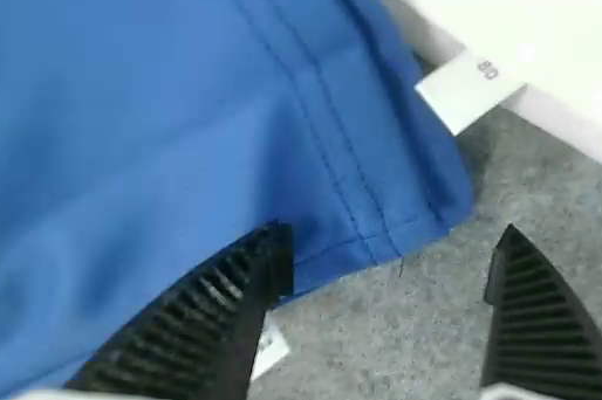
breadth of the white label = 1.8 centimetres.
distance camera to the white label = 12.3 centimetres.
